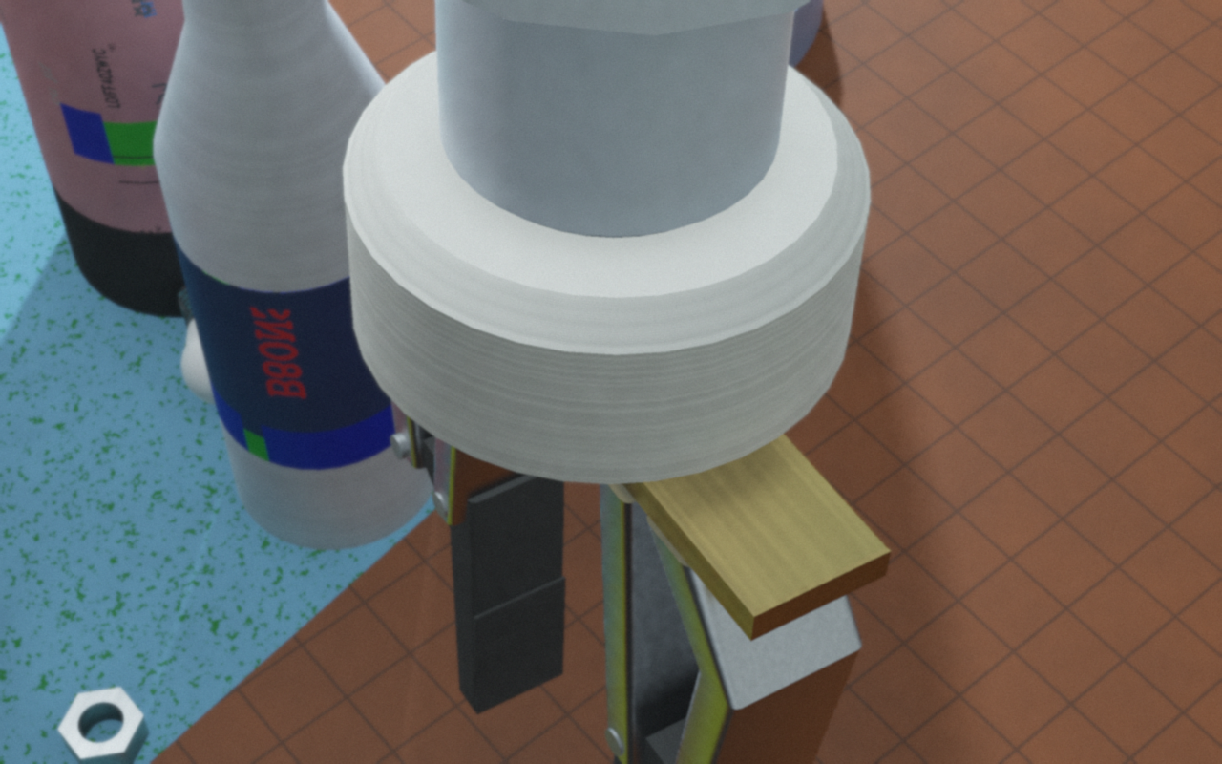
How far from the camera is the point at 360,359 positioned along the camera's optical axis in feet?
1.788

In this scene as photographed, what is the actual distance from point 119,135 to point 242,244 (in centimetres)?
11.0

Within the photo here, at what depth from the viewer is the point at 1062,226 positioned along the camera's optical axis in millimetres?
682

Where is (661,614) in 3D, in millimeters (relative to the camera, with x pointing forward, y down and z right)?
(305, 33, 7)

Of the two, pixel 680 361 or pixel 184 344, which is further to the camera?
pixel 184 344

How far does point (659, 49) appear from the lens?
0.242 meters

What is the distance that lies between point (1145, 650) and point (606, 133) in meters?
0.383

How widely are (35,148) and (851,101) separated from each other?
0.886ft

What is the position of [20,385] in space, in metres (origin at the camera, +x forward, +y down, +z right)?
(0.644, 0.001, -0.178)

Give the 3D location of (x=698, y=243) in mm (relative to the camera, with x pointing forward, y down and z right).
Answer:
(266, -17, 11)

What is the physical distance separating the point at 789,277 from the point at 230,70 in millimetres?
244

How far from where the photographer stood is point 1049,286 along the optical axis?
26.24 inches

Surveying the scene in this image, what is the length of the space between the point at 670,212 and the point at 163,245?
0.398m

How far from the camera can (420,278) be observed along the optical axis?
10.40 inches

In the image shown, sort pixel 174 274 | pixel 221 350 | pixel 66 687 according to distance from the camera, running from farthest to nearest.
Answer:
1. pixel 174 274
2. pixel 66 687
3. pixel 221 350

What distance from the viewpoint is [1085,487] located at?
621mm

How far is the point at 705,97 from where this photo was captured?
0.250 metres

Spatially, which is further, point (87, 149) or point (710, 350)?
point (87, 149)

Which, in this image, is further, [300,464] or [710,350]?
[300,464]

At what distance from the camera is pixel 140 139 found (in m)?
0.596

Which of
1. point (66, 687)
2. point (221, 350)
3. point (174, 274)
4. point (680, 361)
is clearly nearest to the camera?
point (680, 361)

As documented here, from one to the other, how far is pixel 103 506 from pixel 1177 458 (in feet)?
1.027

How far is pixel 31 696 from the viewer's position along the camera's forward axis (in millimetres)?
580
